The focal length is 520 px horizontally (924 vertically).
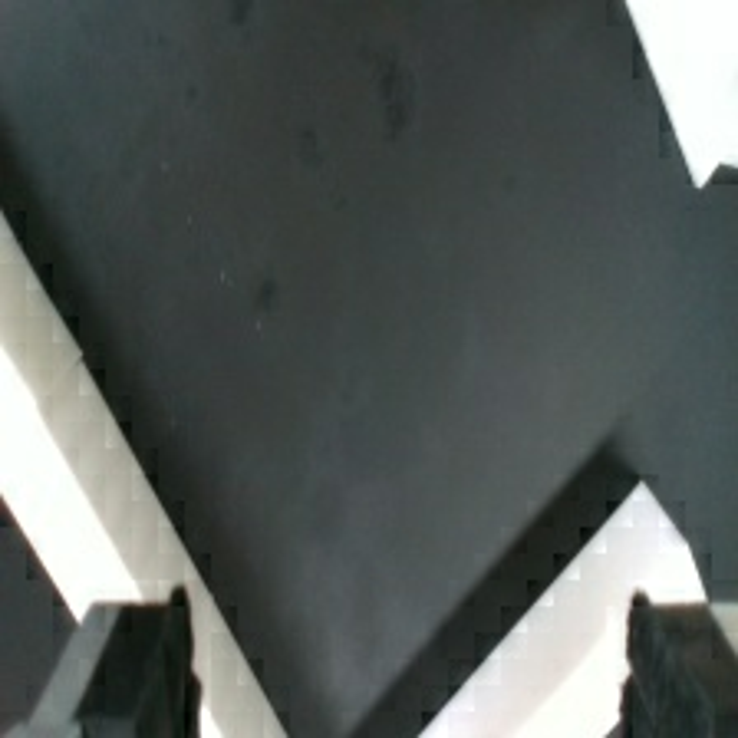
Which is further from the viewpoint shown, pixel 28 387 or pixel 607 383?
pixel 607 383

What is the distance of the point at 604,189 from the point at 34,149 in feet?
0.647

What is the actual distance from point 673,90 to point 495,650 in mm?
136

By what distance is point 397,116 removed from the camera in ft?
0.588

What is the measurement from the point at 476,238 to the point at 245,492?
10.2 centimetres

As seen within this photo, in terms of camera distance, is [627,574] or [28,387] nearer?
[28,387]

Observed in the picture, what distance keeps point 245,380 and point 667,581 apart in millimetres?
153

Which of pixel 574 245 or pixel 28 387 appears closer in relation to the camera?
pixel 28 387

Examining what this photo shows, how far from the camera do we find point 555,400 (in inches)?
7.84

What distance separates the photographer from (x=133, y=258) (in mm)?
183

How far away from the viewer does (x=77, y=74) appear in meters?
0.172

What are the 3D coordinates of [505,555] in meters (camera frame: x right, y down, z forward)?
(0.053, 0.043, 0.209)

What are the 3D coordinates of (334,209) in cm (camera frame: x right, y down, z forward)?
(-1.4, -3.1, 18.3)

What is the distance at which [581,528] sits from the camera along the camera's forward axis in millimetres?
209

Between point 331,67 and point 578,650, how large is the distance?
147 mm

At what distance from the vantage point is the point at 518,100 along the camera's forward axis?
18.0cm

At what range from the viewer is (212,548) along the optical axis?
0.203 m

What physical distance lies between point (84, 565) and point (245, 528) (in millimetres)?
55

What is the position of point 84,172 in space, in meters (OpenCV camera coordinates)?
(-0.099, -0.036, 0.177)

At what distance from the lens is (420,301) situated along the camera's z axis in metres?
0.190

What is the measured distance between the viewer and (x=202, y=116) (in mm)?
176
